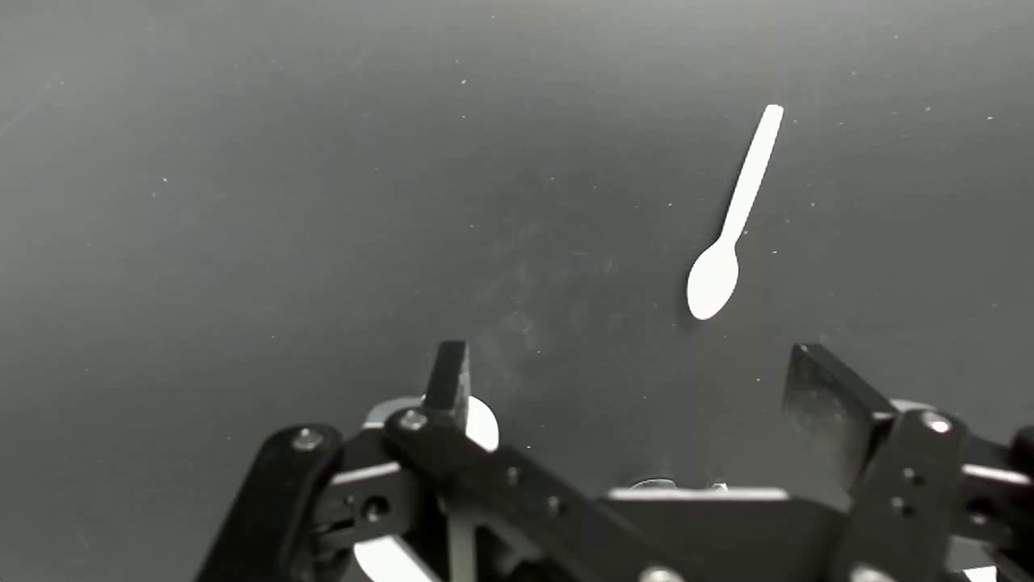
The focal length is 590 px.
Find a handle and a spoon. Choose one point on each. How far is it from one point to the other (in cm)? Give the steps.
Handle: at (748, 183), depth ~ 39.5 cm
Spoon: at (716, 269), depth ~ 41.6 cm
Gap in the image plane ~ 5.8 cm
Depth gap = 41.6 - 39.5 = 2.1 cm
Straight-line distance = sqrt(gap in the image plane**2 + depth gap**2) = sqrt(5.8**2 + 2.1**2) = 6.2 cm
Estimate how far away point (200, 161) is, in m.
0.414
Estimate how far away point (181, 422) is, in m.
0.498
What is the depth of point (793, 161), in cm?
38.9
